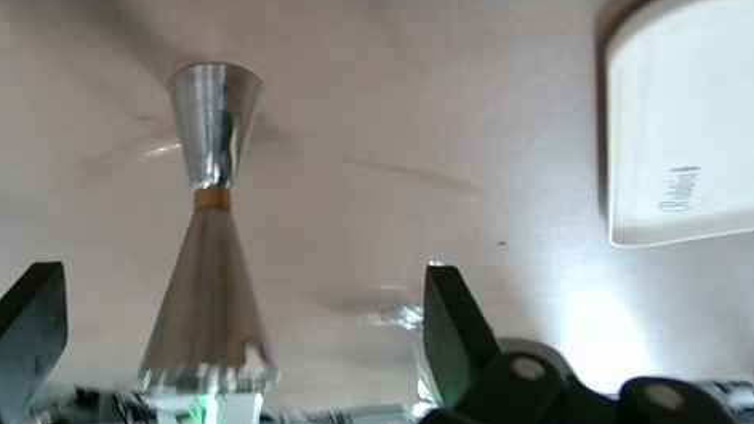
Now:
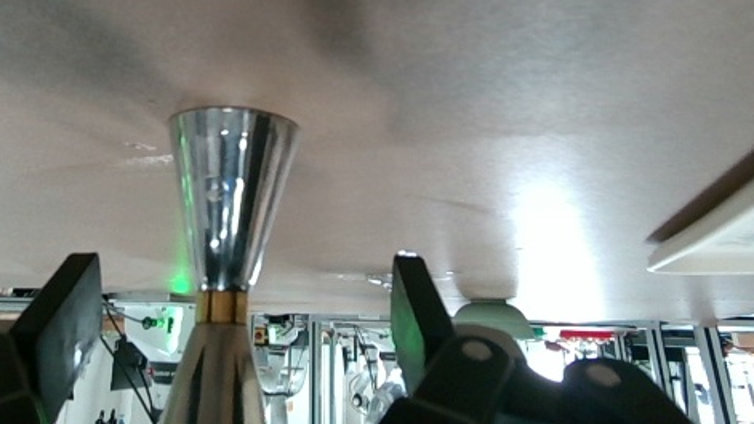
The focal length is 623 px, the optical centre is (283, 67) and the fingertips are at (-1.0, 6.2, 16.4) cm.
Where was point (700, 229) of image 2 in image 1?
[614, 171]
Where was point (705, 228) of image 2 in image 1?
[615, 168]
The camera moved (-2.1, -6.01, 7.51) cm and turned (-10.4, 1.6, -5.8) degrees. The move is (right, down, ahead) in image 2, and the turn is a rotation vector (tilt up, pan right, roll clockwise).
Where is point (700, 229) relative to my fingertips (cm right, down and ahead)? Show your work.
In image 1: (614, 171)
Lens distortion: small
Without the rotation = (614, 171) rotated by (10.4, -1.6, 5.8) degrees = (580, 87)
Disparity in y = 87 - 229 = -142 px
Pixels from centre = 87 - 67 = 20 px
Depth = (focal length * move down - pixels from centre * move ahead) / disparity = (623 * (-6.01) - 20 * 7.51) / (-142) = (-3744.23 - 150.2) / (-142) = -3894.43 / (-142) = 27.4 cm
Right of the camera: about 18.6 cm
Down from the camera: about 7.2 cm
From the fingertips = (right, down, depth) - fingertips = (18.6, 7.2, 27.4) - (-1.0, 6.2, 16.4) = (19.6, 1.0, 11.0) cm
If I closed now, would that point be between the fingertips? no
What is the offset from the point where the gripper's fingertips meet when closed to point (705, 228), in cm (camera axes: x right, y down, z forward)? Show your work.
In image 1: (615, 168)
Lens distortion: small
Without the rotation = (615, 168) rotated by (10.4, -1.6, 5.8) degrees = (582, 85)
Disparity in y = 85 - 228 = -143 px
Pixels from centre = 85 - 67 = 18 px
Depth = (focal length * move down - pixels from centre * move ahead) / disparity = (623 * (-6.01) - 18 * 7.51) / (-143) = (-3744.23 - 135.18) / (-143) = -3879.41 / (-143) = 27.1 cm
Right of the camera: about 18.6 cm
Down from the camera: about 7.1 cm
From the fingertips = (right, down, depth) - fingertips = (18.6, 7.1, 27.1) - (-1.0, 6.2, 16.4) = (19.6, 0.9, 10.7) cm
If I closed now, would that point be between the fingertips? no
